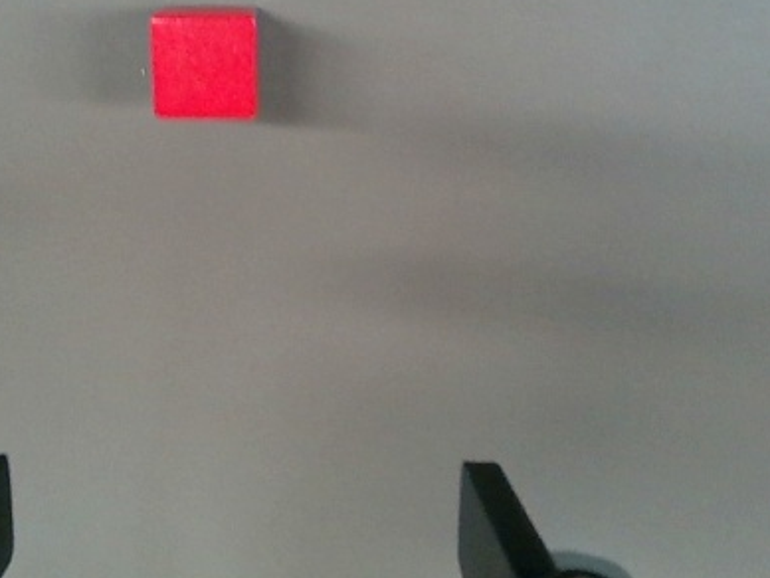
In this picture, the red block at [204, 64] is left of the gripper or right?
[A] left [B] right
A
Given the gripper's current pointing direction, how far ahead of the fingertips is the red block at [204, 64]?
[A] 32.4cm [B] 14.9cm [C] 22.0cm [D] 10.1cm
C
Would you say the end effector should go up or down, in its camera view, to point directly at the red block at [204, 64]?
[A] down [B] up
B
